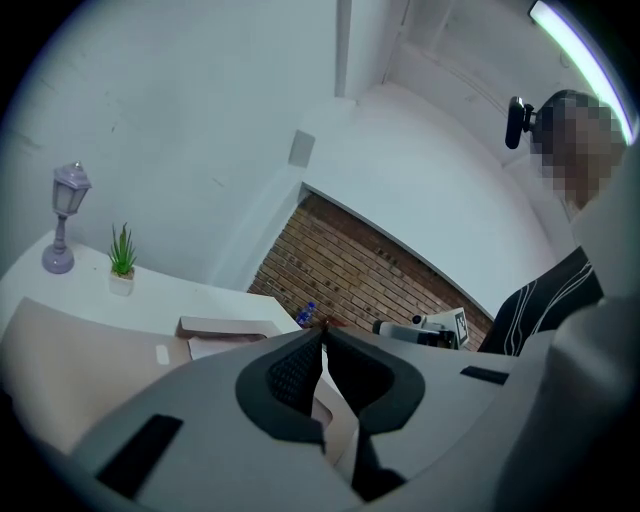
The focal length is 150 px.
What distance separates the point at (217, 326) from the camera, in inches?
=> 9.3 in.
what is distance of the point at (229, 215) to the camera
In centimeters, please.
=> 72.8 cm.
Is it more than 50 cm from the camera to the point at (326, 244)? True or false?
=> True.
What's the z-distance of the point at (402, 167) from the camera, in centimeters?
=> 90.5 cm.
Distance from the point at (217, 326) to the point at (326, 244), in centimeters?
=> 86.9 cm.
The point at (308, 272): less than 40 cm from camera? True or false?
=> False.
